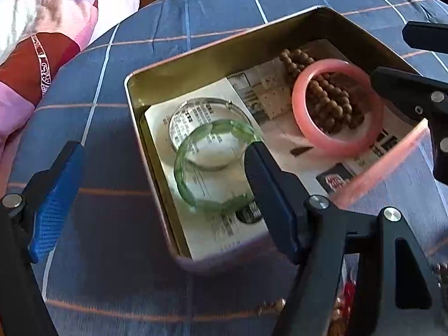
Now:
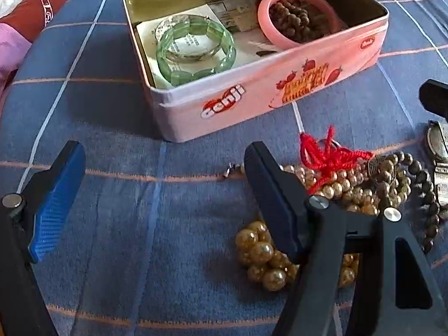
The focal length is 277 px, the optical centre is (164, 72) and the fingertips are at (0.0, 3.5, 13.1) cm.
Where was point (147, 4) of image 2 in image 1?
[154, 80]
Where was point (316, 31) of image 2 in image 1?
[356, 116]
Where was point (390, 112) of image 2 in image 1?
[430, 211]
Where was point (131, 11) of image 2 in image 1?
[136, 91]
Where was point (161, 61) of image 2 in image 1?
[180, 175]
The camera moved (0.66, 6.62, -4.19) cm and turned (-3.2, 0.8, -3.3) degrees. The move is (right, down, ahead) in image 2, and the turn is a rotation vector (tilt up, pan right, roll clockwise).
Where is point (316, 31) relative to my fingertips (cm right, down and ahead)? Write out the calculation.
Same point in image 1: (356, 116)
Lens distortion: too large to triangulate
Depth by eye ≈ 20.6 cm
Right of the camera ≈ 12.8 cm
Down from the camera ≈ -3.5 cm
From the fingertips = (right, down, depth) - fingertips = (12.8, -3.5, 20.6) - (0.0, 3.5, 13.1) = (12.8, -7.0, 7.5) cm
Between the fingers? no
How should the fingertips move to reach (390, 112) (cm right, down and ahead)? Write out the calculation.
Same point in image 1: (430, 211)
Lens distortion: too large to triangulate
Depth by eye ≈ 14.7 cm
Right of the camera ≈ 16.1 cm
Down from the camera ≈ 2.9 cm
From the fingertips = (right, down, depth) - fingertips = (16.1, 2.9, 14.7) - (0.0, 3.5, 13.1) = (16.1, -0.6, 1.6) cm
Between the fingers? no
